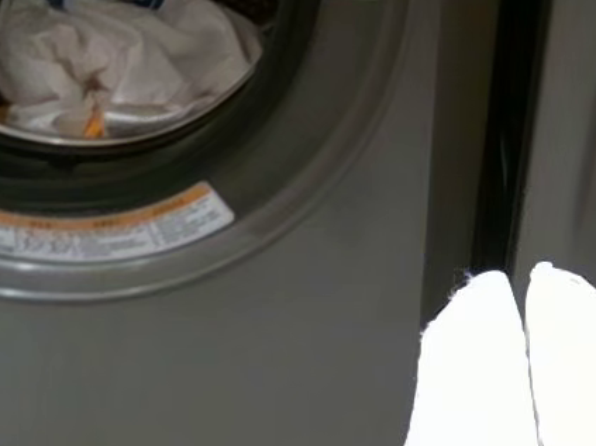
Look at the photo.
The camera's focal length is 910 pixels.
What's the depth to the spot at pixel <151, 189>? (Unit: cm) Roughly is fine. Tell me briefly.
Answer:
Around 76 cm.
What's the depth to the spot at pixel <553, 231>? (Unit: cm) Roughly is fine. Tell me briefly.
Answer:
Around 68 cm.
What's the depth to the spot at pixel <9, 107>? (Unit: cm) Roughly is fine. Tell me briefly.
Answer:
Around 90 cm.
What's the depth to the spot at pixel <469, 154>? (Unit: cm) Roughly is fine. Tell me briefly.
Answer:
Around 70 cm.
What's the depth to the spot at pixel <278, 94>? (Unit: cm) Roughly is fine. Tell me briefly.
Answer:
Around 71 cm.
